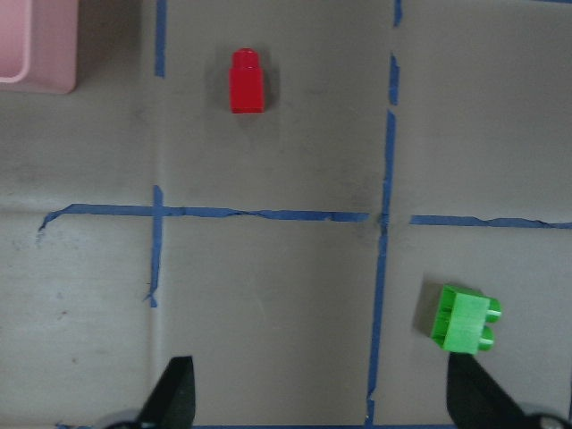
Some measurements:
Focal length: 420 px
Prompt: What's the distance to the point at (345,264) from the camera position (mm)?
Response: 447

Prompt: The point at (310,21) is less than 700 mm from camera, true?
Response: yes

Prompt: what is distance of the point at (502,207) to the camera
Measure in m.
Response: 0.452

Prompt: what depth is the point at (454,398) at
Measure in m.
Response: 0.140

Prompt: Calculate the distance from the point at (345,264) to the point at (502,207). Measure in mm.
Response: 182

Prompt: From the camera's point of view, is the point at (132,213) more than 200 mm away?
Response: yes

